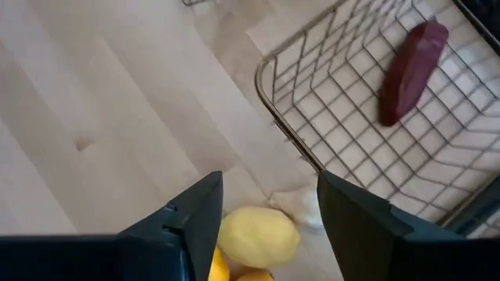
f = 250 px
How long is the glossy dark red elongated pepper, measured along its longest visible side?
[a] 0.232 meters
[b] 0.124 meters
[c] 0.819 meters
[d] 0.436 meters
b
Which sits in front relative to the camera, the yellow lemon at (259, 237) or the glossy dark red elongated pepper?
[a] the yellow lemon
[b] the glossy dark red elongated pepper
a
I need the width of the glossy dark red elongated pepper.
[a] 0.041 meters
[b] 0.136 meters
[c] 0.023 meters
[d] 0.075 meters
a
